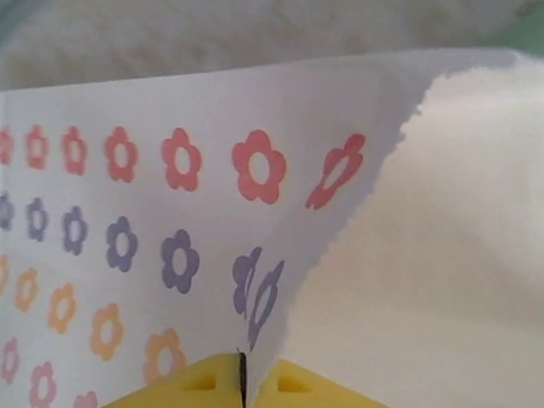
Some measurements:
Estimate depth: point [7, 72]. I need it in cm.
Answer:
Estimated at 38.3 centimeters.
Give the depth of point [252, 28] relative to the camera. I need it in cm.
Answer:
I'd say 44.4 centimeters.
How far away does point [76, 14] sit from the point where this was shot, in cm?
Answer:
Close to 40.3 centimeters.
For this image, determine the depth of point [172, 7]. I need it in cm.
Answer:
The depth is 42.7 centimeters.
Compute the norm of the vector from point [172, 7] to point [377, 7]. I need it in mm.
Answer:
About 183 millimeters, straight-line.
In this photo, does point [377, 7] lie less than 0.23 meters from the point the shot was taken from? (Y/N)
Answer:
N
